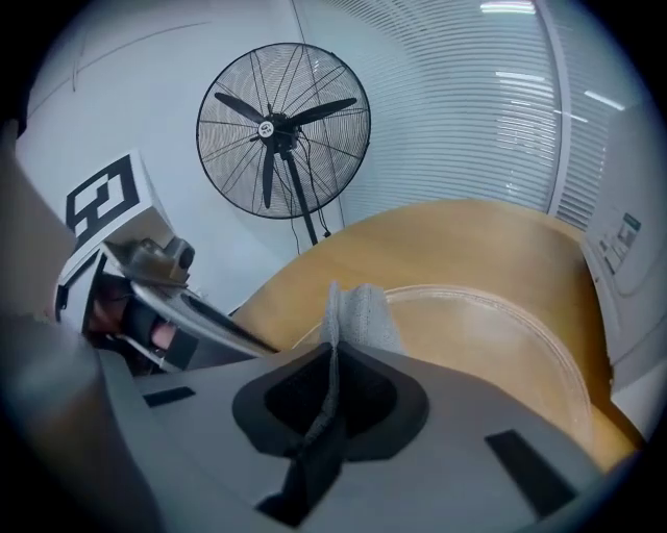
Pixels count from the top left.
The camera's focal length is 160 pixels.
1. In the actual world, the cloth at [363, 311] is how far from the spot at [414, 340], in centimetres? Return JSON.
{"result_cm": 4.7}
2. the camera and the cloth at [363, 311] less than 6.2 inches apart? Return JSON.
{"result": true}
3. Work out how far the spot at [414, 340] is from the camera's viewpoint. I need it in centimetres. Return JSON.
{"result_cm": 10.9}
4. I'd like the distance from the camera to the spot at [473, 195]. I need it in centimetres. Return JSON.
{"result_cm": 43.7}
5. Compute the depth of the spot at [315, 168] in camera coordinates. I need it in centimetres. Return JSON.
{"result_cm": 62.3}
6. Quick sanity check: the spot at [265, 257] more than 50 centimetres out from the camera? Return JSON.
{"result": true}
